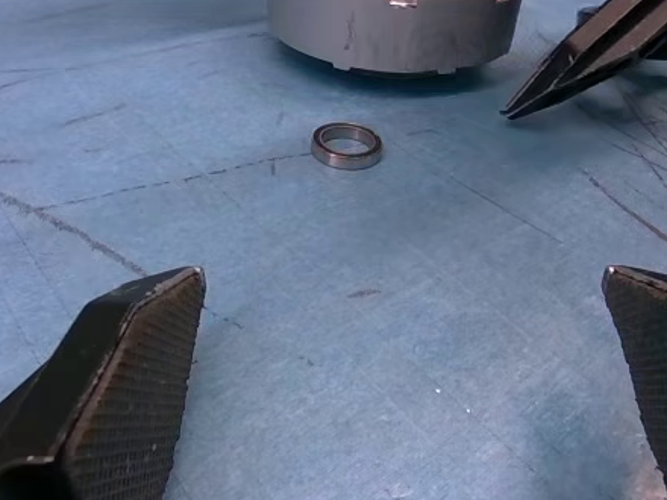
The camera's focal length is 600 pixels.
[request] Which sits further from the lens, point x=358, y=12 or point x=259, y=275?
[reply] point x=358, y=12
[request] i need the depth for the housing seen at x=393, y=18
[reply] 7.2 in
[request] Estimate how far point x=123, y=294 lies from the housing seen at x=393, y=18 in the physical scene.
[reply] 5.2 in
